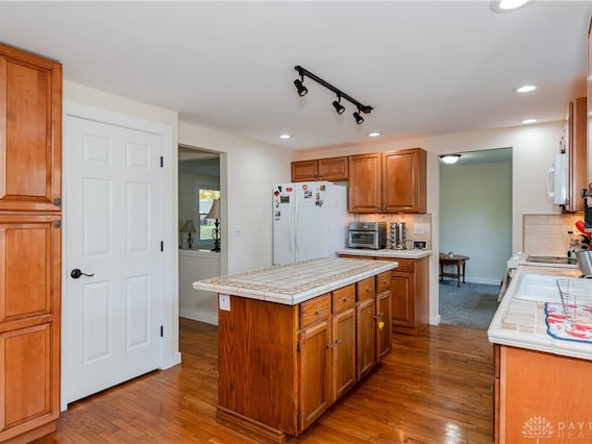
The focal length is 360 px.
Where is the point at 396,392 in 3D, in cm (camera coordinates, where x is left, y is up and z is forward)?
(-76, -128, 267)

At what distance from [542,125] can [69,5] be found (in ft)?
13.6

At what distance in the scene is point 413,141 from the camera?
444 centimetres

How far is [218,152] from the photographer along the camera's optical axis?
13.5 feet

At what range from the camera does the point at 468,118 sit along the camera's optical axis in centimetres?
348

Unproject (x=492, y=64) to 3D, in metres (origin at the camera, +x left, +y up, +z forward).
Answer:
(-1.24, 1.00, 2.24)

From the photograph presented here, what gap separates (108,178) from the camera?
2.78m

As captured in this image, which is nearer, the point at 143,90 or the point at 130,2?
the point at 130,2

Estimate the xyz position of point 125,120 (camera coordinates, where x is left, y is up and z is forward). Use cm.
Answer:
(136, 81, 289)

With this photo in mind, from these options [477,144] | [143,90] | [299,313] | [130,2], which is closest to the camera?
[130,2]

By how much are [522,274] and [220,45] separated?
2527 millimetres

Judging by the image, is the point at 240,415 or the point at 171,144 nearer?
the point at 240,415

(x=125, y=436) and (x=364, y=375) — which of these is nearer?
(x=125, y=436)

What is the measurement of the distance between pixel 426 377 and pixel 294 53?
2.64 meters

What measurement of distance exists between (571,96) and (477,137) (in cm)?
125

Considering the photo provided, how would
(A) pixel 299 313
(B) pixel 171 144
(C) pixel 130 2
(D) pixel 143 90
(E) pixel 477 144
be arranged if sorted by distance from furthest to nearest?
(E) pixel 477 144
(B) pixel 171 144
(D) pixel 143 90
(A) pixel 299 313
(C) pixel 130 2

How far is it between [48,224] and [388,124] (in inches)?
122

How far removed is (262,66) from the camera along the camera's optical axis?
7.57 ft

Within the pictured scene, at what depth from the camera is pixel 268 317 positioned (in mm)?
2086

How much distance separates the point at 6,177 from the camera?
206cm

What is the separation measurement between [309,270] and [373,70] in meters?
1.48

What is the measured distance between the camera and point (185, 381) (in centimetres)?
295

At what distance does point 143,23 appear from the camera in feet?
5.94
